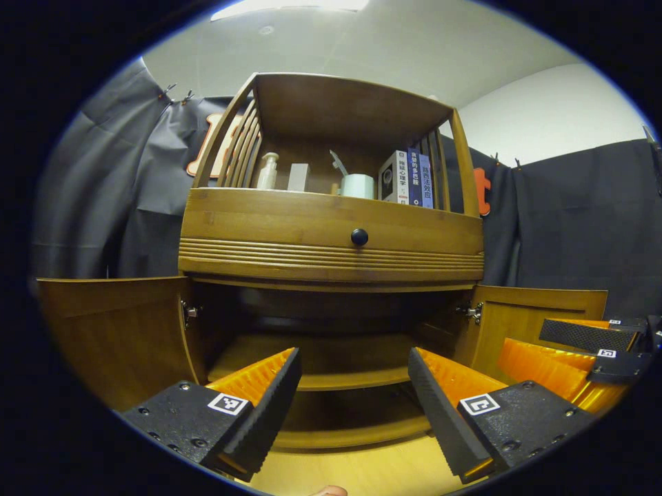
> Checking: how far is the surface at <511, 310> from my camera right now? Round it.
Approx. 10 inches.
> What's the distance from my viewpoint to the surface at <394, 282>? Round it.
Approx. 12 inches.
> how far apart the surface at <511, 310> and the surface at <298, 105>
Round it.
Approx. 30 inches.
> Compute the depth of the surface at <324, 288> in camera coordinates. Round it.
Approx. 12 inches.
